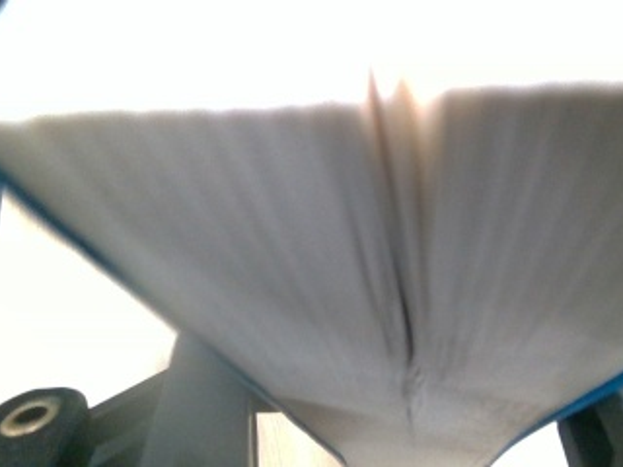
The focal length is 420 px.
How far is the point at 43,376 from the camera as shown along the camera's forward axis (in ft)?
0.90

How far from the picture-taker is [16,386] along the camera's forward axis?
272 mm

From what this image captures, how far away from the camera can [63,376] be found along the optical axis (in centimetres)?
27.2

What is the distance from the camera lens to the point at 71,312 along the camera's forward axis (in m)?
0.30

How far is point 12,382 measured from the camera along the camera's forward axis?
0.899 ft

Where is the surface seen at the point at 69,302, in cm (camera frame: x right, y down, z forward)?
(-16.5, 4.7, 30.6)

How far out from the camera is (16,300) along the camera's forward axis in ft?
1.02

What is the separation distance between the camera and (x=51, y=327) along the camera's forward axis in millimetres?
295

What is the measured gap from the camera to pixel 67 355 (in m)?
0.28

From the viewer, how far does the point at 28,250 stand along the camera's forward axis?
13.39 inches
